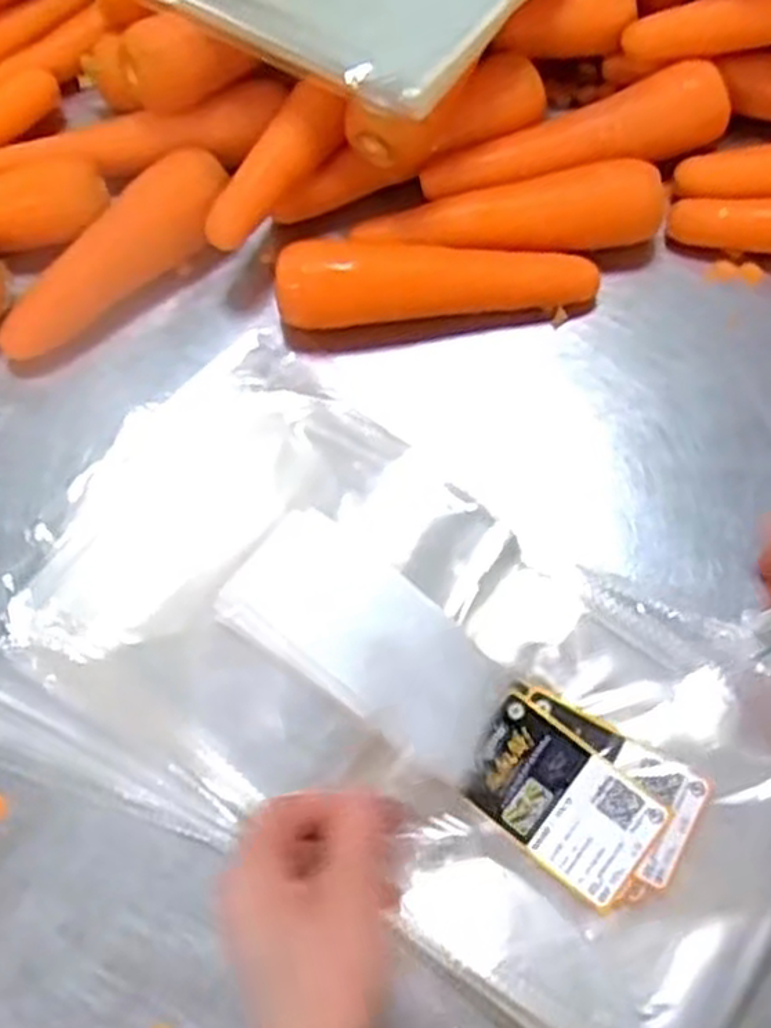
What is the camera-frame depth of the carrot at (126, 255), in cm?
61.6
